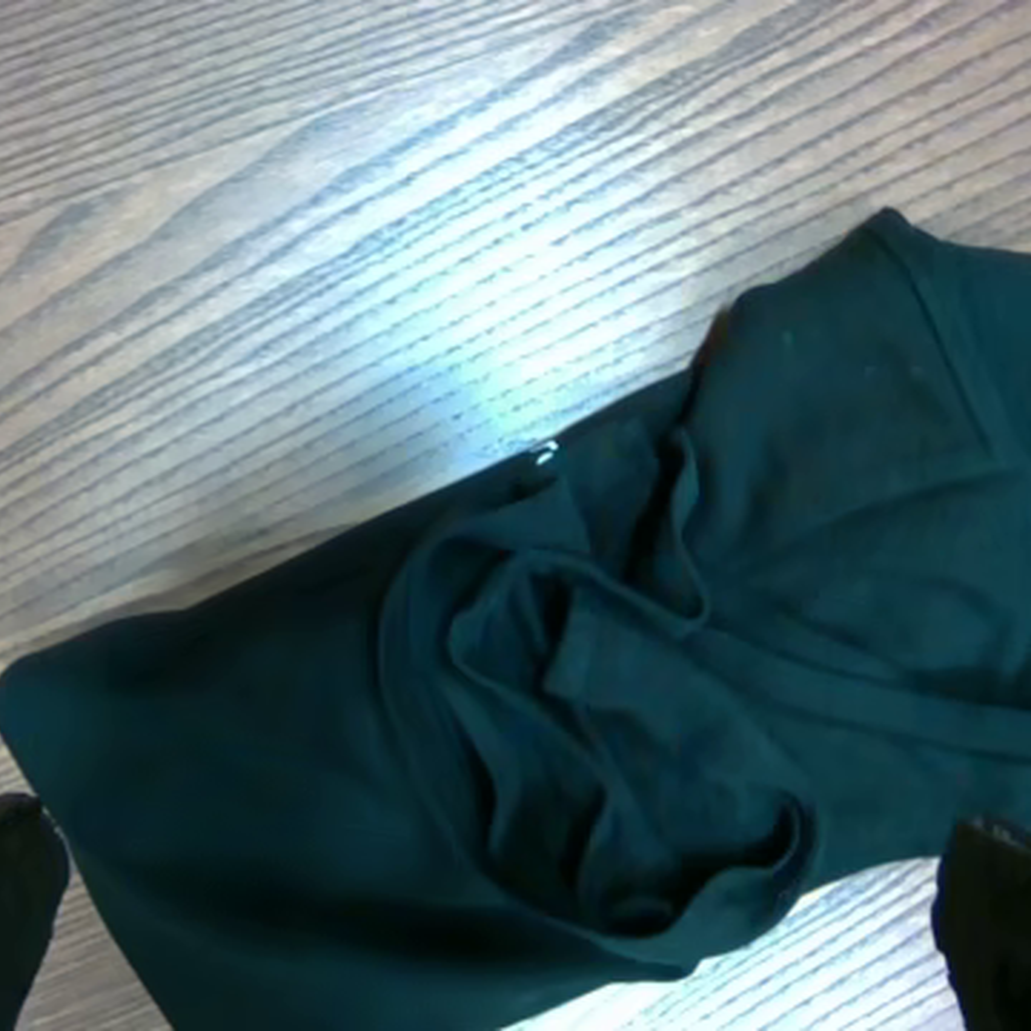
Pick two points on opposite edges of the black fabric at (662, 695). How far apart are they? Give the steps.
True size: about 15.4 cm
Edge pixels: (537, 454), (778, 916)
Size in pixels = sqrt((778 - 537)^2 + (916 - 454)^2) = 521 px
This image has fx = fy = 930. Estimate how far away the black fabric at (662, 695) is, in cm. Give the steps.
Distance from the camera = focal length * true size / size in pixels = 930 * 15.4 / 521 = 27.5 cm
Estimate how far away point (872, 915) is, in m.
0.335
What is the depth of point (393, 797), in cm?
27.3
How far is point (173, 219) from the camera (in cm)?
29.6
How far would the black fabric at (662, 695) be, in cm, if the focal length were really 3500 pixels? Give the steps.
Distance from the camera = focal length * true size / size in pixels = 3500 * 15.4 / 521 = 103.5 cm
